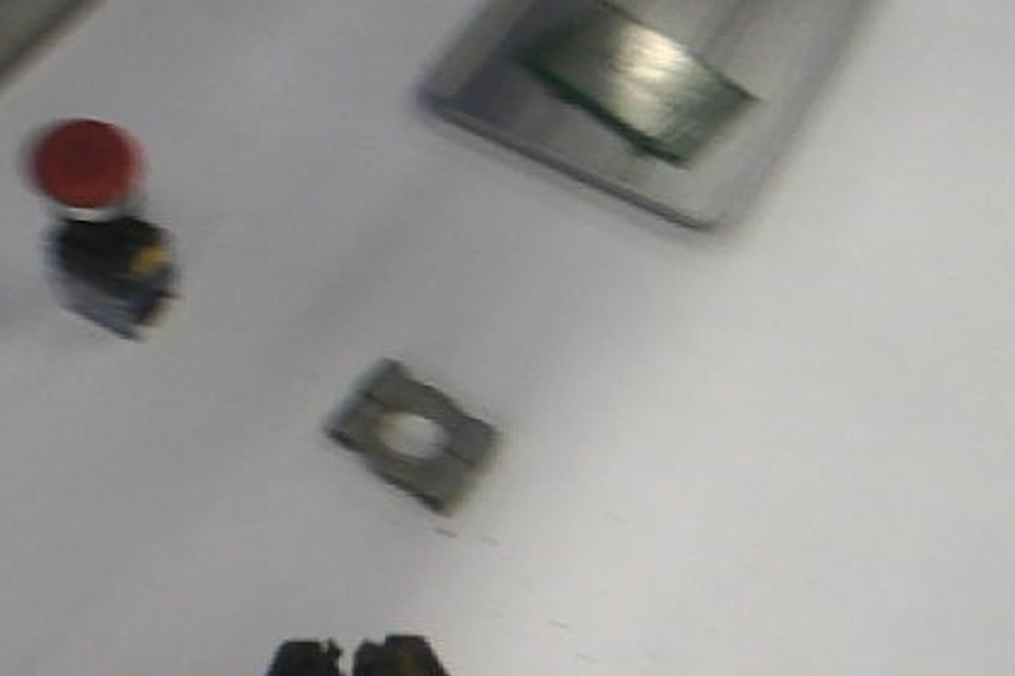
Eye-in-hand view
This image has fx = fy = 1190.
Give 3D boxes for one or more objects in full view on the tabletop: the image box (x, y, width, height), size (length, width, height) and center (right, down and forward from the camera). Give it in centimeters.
- small jar with red lid: [29, 119, 145, 218], [3.9, 3.6, 8.0], [-14.6, -3.4, 42.5] cm

